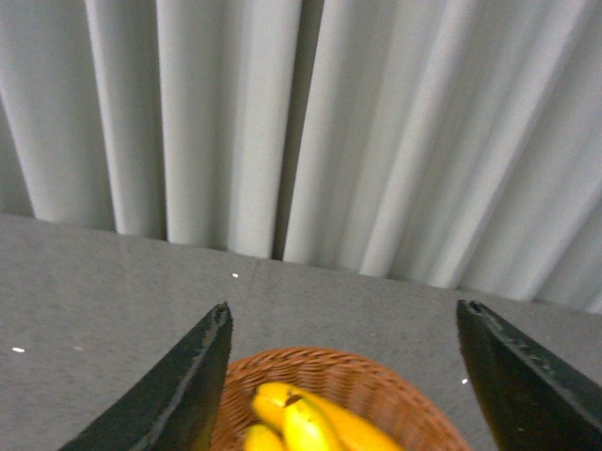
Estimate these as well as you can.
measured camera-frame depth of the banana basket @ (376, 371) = 33.1 centimeters.
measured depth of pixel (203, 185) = 51.7 centimeters.
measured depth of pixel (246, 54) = 43.0 centimeters.
